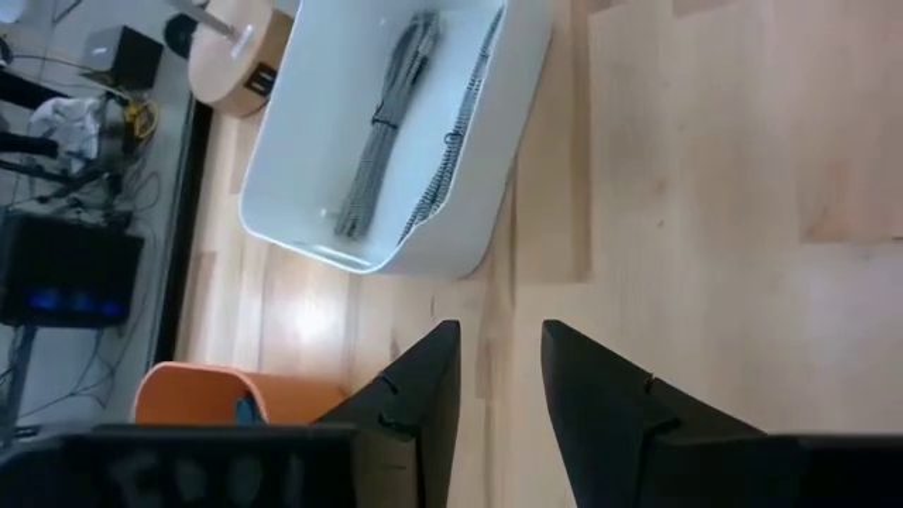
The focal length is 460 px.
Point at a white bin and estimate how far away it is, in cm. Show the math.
Position in the image: (315, 129)
Endpoints: (277, 84), (512, 155)
Span in the image = √((512 - 277)² + (155 - 84)²) = 245 px
Real span ≈ 15.1 cm
Depth = focal length × real span / span in the image = 460 × 15.1 / 245 = 28.4 cm
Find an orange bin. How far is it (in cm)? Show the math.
Position in the image: (189, 394)
Endpoints: (137, 393), (342, 393)
Span in the image = 342 - 137 = 205 px
Real span ≈ 13.8 cm
Depth = focal length × real span / span in the image = 460 × 13.8 / 205 = 31.0 cm
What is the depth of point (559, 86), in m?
0.263
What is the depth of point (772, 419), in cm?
18.3
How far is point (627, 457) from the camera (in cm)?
6.2
